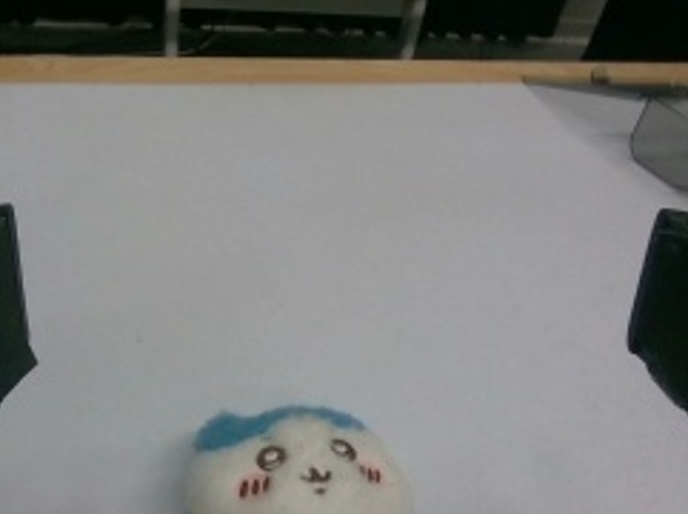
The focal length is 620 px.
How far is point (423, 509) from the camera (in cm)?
19.9
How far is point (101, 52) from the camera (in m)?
1.932
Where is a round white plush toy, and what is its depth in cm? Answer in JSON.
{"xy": [295, 478], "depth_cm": 17.0}
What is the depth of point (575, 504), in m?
0.208
